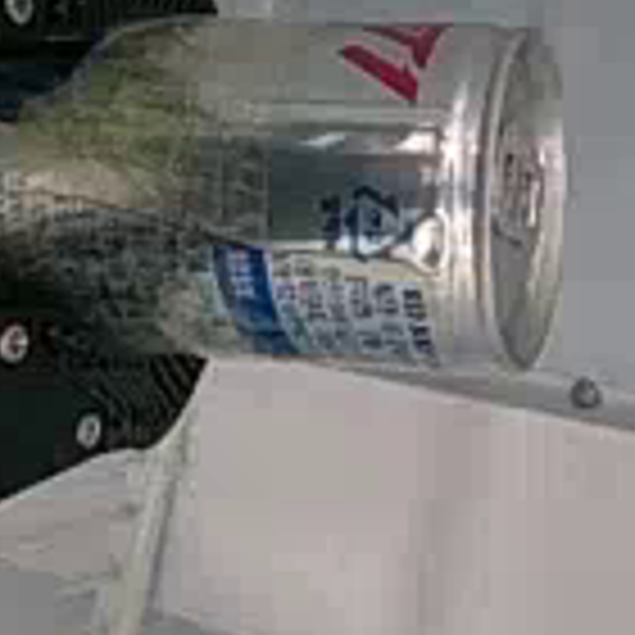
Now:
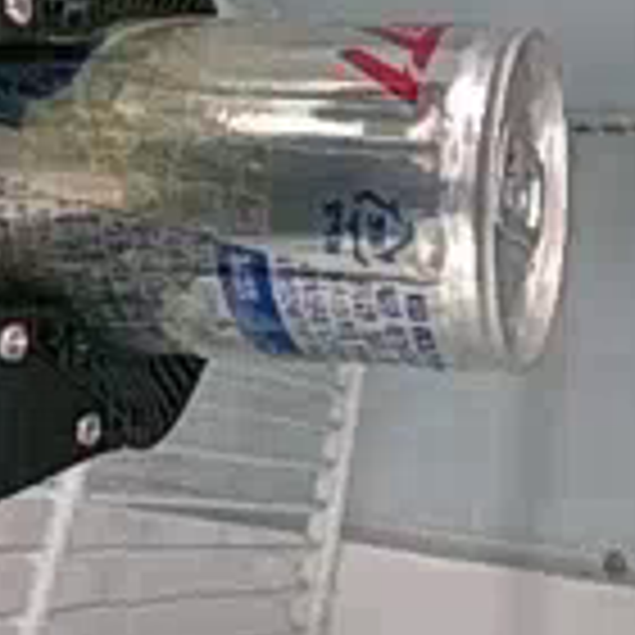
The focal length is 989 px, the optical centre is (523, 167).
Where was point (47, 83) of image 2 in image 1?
moved
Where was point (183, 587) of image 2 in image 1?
hidden
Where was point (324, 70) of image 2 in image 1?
moved
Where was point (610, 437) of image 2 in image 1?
[592, 222]
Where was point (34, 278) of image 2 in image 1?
moved
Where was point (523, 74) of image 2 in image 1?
moved
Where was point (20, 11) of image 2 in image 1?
moved
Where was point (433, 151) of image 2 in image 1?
moved
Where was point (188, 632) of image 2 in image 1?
hidden
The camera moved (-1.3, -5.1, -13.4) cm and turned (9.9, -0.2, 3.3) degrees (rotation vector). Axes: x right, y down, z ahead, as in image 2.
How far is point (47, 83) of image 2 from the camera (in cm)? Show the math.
Match in image 1: it moved, so can't triangulate
Estimated depth ~ 14.4 cm
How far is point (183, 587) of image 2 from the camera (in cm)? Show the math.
Match in image 1: hidden, so can't triangulate
Estimated depth ~ 43.6 cm
